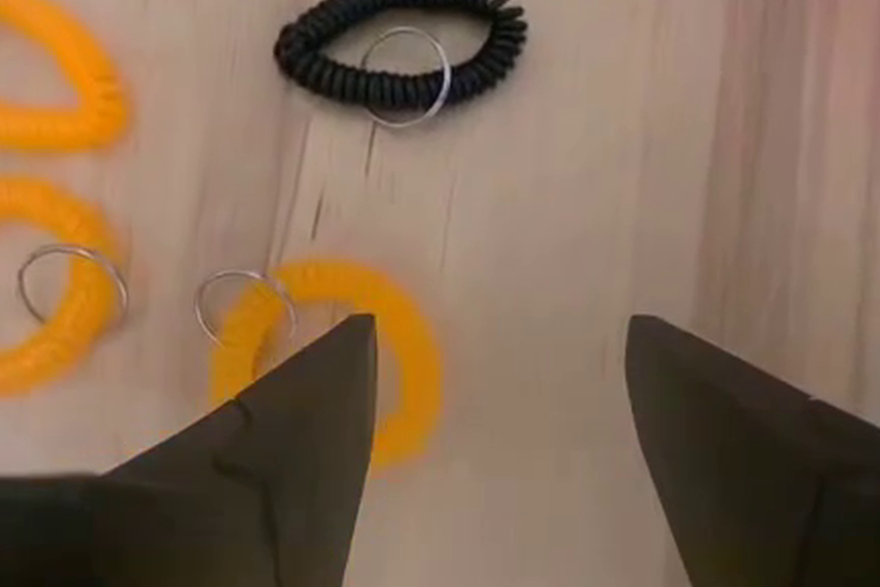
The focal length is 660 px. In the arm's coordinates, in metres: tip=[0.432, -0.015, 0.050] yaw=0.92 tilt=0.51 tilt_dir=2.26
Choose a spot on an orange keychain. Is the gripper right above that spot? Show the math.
Orange keychain: at (408, 357)
Where the gripper would land: (457, 335)
Error right in the picture ≈ -0.013 m
Error up in the picture ≈ -0.006 m
Picture right, in the arm's axes = (cos(yaw), sin(yaw)) = (cos(0.92), sin(0.92)) = (0.606, 0.796)
Picture up, in the arm's axes = (-sin(yaw), cos(yaw)) = (-0.796, 0.606)
Move = error right * picture right + error up * picture up = -0.013 * (0.606, 0.796) + (-0.006) * (-0.796, 0.606) = (-0.003, -0.014) m
New position = tip + move = (0.432, -0.015) + (-0.003, -0.014) = (0.429, -0.029) m
Length of the move = sqrt((-0.003)^2 + (-0.014)^2) = 0.014 m
Lined up (within 0.02 m)? 0.014 < 0.02, so yes
